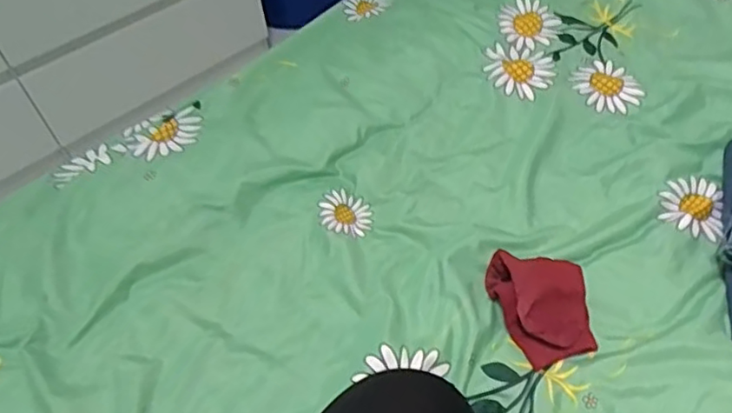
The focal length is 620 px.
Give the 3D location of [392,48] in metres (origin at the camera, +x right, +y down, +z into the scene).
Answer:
(0.038, -0.211, 0.825)

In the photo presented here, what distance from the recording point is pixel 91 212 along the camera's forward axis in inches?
26.19

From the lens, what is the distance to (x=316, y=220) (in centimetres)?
67.3

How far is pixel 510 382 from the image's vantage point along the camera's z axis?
555mm

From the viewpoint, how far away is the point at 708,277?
607 millimetres

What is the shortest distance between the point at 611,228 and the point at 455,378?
243mm

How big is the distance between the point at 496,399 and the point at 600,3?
2.040 feet

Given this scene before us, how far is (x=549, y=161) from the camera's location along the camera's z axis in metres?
0.701

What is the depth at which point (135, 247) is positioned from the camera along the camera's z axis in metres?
0.638

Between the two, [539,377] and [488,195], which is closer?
[539,377]

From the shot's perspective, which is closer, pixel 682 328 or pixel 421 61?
pixel 682 328

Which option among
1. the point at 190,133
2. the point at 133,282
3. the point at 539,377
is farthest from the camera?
the point at 190,133

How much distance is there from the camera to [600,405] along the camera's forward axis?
53.9cm

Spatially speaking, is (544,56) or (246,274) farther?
(544,56)

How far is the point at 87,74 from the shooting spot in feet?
4.258

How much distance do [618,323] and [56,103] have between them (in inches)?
47.32

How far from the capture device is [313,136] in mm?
734

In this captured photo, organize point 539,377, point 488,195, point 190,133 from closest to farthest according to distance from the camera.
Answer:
1. point 539,377
2. point 488,195
3. point 190,133

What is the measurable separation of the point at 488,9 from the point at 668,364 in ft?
1.797

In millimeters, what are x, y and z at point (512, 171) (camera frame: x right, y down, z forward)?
(170, -40, 699)

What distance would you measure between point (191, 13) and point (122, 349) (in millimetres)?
1068

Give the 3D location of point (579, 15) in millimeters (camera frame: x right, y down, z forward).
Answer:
(311, -277, 871)

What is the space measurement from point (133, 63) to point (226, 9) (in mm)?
311
